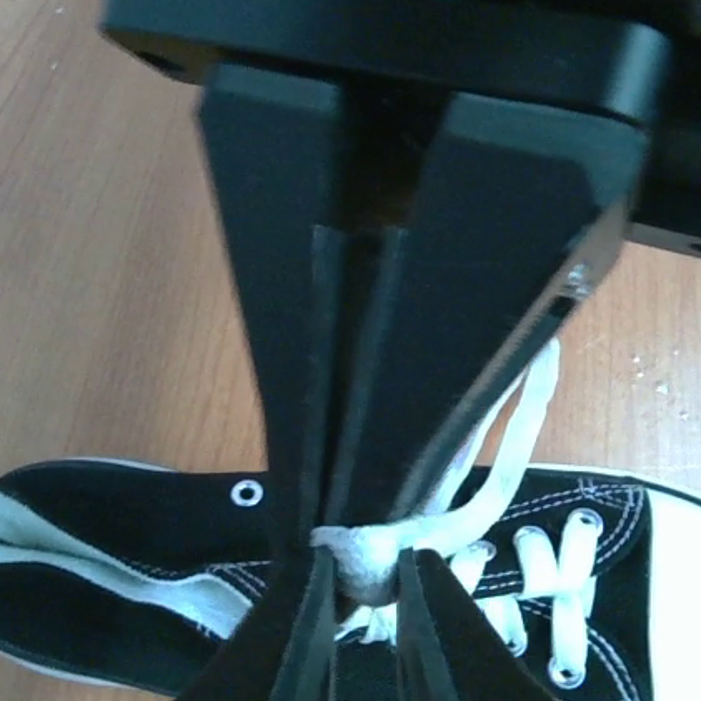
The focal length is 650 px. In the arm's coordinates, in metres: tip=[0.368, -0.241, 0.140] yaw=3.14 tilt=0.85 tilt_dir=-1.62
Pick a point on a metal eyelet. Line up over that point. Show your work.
Metal eyelet: at (245, 493)
Spot straight below the gripper: (368, 589)
Gap right in the picture ≈ -0.031 m
Gap up in the picture ≈ 0.033 m
Picture right, in the arm's axes = (cos(yaw), sin(yaw)) = (cos(3.14), sin(3.14)) = (-1.000, 0.002)
Picture up, in the arm's axes = (-sin(yaw), cos(yaw)) = (-0.002, -1.000)
Move = gap right * picture right + gap up * picture up = -0.031 * (-1.000, 0.002) + 0.033 * (-0.002, -1.000) = (0.031, -0.033) m
Target = tip + move = (0.368, -0.241) + (0.031, -0.033) = (0.399, -0.274) m
Length of the move = sqrt(0.031^2 + (-0.033)^2) = 0.045 m
Lined up before moving (within 0.02 m)? 0.045 >= 0.02, so no
